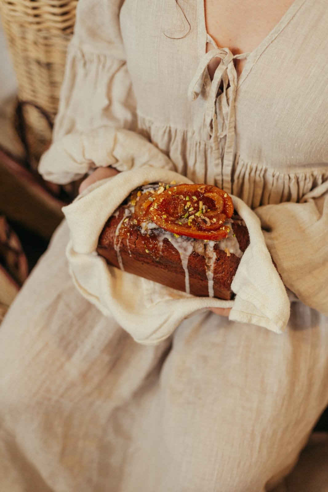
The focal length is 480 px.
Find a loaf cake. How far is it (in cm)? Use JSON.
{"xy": [178, 237], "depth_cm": 64.4}
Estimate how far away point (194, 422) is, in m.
0.746
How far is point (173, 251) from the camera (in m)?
0.648
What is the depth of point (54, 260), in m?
0.899
